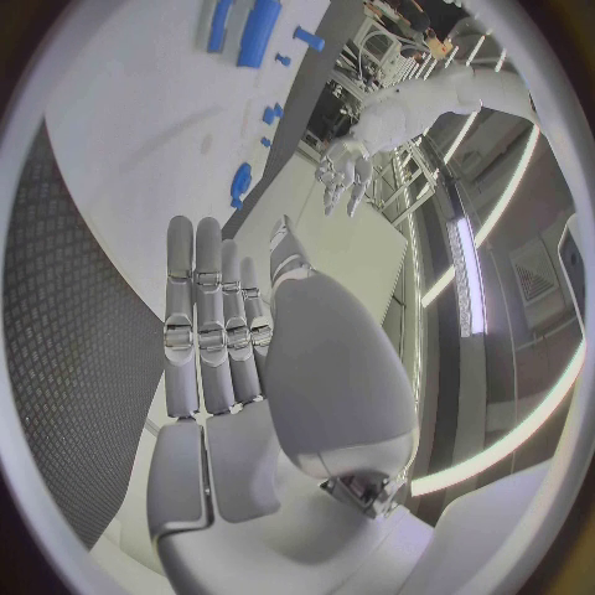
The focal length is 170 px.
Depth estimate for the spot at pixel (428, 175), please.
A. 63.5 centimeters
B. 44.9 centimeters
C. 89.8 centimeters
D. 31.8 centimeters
C.
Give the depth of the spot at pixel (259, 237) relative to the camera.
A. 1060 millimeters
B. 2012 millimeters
A.
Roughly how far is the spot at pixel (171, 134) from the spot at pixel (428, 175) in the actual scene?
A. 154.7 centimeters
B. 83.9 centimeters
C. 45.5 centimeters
A.
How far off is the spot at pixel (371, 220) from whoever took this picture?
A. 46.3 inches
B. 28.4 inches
A.
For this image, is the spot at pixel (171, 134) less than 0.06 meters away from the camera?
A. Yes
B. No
B.
